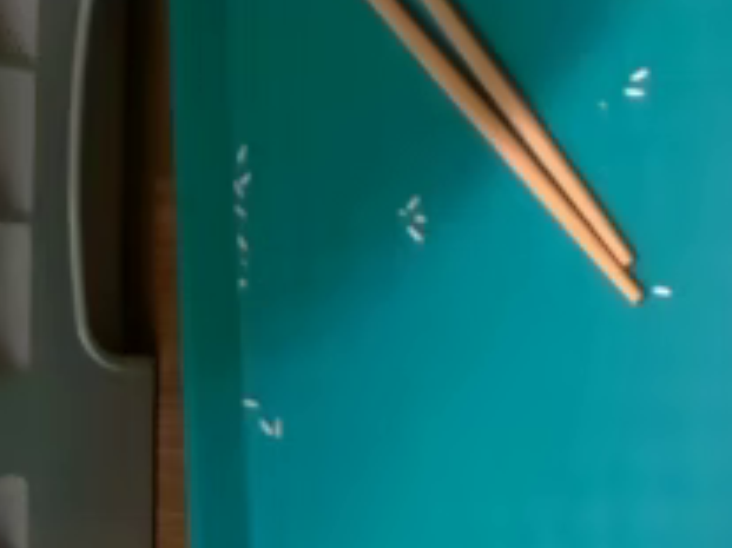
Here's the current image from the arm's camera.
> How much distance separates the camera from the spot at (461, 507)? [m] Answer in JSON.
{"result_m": 0.373}
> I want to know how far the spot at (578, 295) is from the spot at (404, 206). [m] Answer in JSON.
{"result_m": 0.069}
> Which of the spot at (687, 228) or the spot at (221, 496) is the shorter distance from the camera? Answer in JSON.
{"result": "spot at (687, 228)"}
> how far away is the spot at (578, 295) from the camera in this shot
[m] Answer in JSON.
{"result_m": 0.346}
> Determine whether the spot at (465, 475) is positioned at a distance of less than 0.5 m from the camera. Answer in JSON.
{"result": true}
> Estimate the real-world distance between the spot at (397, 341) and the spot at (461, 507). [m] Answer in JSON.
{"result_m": 0.057}
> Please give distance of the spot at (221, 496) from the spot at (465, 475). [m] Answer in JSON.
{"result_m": 0.098}
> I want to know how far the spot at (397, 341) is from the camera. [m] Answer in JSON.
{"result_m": 0.385}
